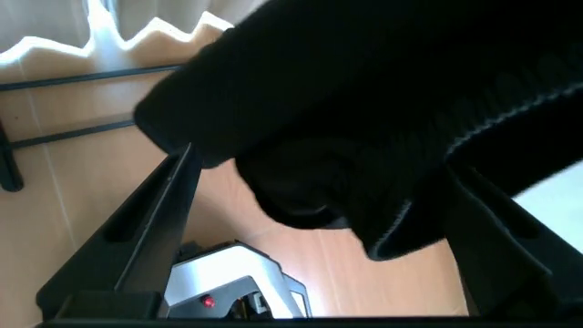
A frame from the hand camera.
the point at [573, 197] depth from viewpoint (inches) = 46
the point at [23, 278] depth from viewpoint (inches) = 33
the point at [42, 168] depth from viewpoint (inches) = 34
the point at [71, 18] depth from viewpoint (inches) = 31
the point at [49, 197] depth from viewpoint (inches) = 34
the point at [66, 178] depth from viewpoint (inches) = 35
